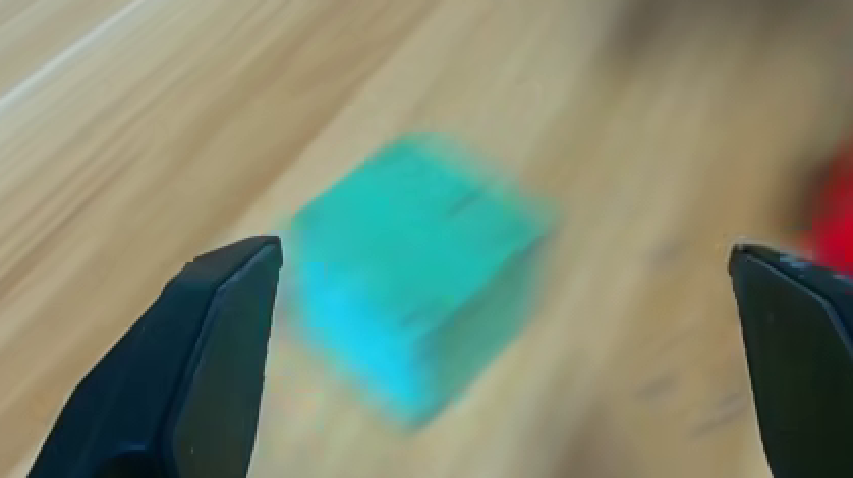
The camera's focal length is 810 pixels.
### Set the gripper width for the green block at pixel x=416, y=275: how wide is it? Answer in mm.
about 55mm

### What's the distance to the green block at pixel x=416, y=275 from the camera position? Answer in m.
about 0.16m

